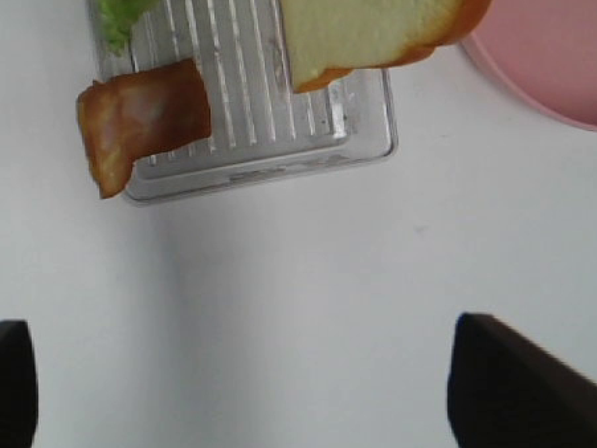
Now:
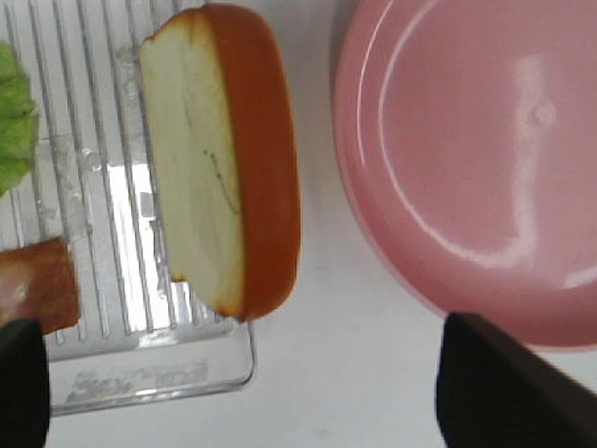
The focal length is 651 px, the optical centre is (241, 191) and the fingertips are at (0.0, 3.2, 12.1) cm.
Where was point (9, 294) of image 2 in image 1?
[147, 111]
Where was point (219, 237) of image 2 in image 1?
out of view
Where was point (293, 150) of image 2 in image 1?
out of view
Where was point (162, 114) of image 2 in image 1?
out of view
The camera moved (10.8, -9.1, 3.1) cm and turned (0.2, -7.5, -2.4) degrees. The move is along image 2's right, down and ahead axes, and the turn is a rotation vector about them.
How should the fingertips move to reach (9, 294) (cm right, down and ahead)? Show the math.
Same point in image 1: (147, 111)
Lens distortion: small
Corrected for the turn = (147, 111) rotated by (-0.2, 7.5, 2.4) degrees = (236, 112)
Shift in x = 236 - 9 = 227 px
Pixels from centre = 236 - 241 = -5 px
Depth = (focal length × move right - pixels from centre × move ahead) / shift = (651 × 10.8 - (-5) × 3.1) / 227 = (7030.8 - (-15.5)) / 227 = 7046.3 / 227 = 31.0 cm
Right of the camera = (x - centre x) × depth / focal length = (9 - 241) × 31.0 / 651 = -11.0 cm
Down from the camera = (y - centre y) × depth / focal length = (294 - 191) × 31.0 / 651 = 4.9 cm
Offset = (right, down, depth) - fingertips = (-11.0, 4.9, 31.0) - (0.0, 3.2, 12.1) = (-11.0, 1.7, 18.9) cm
Between the fingers? no
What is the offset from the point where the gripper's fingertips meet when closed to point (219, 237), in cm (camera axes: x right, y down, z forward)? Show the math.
Same point in image 1: out of view, so can't triangulate
Depth by eye ≈ 20.4 cm
Right of the camera = (x - centre x) × depth / focal length = (219 - 241) × 20.4 / 651 = -0.7 cm
Down from the camera = (y - centre y) × depth / focal length = (237 - 191) × 20.4 / 651 = 1.4 cm
Offset = (right, down, depth) - fingertips = (-0.7, 1.4, 20.4) - (0.0, 3.2, 12.1) = (-0.7, -1.8, 8.3) cm
Between the fingers? no
